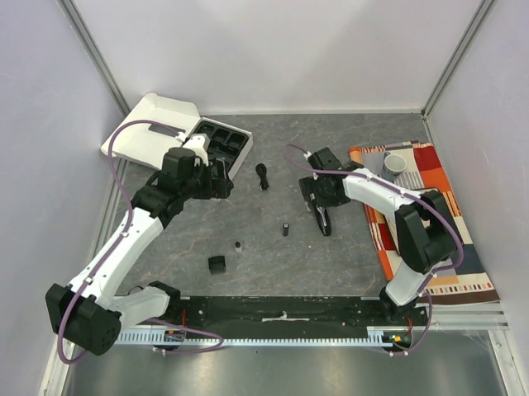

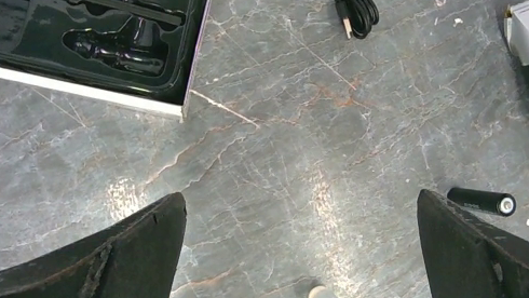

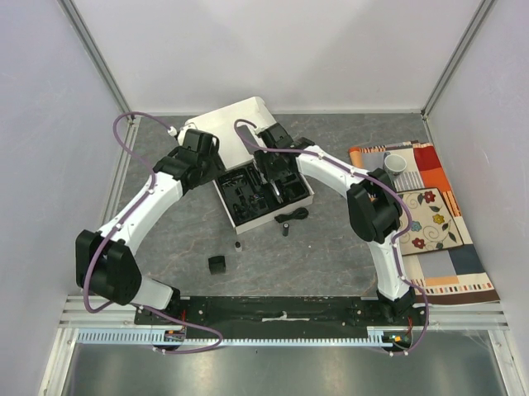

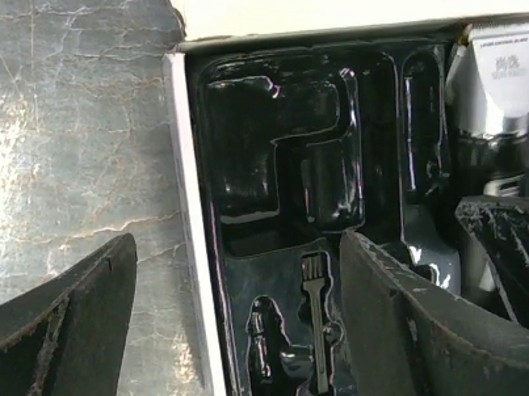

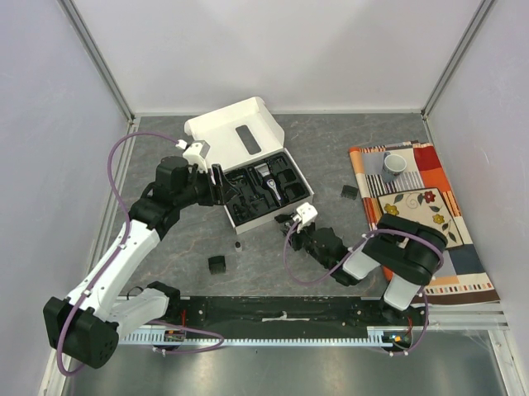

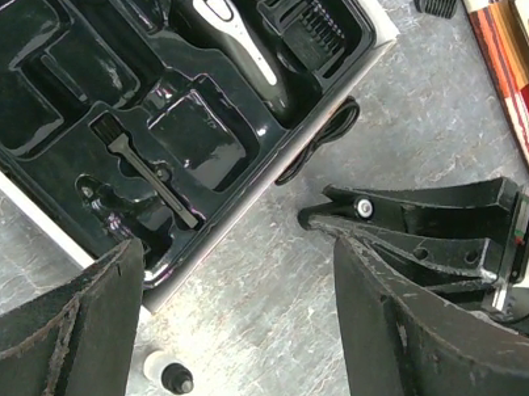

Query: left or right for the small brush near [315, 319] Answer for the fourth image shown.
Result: Right
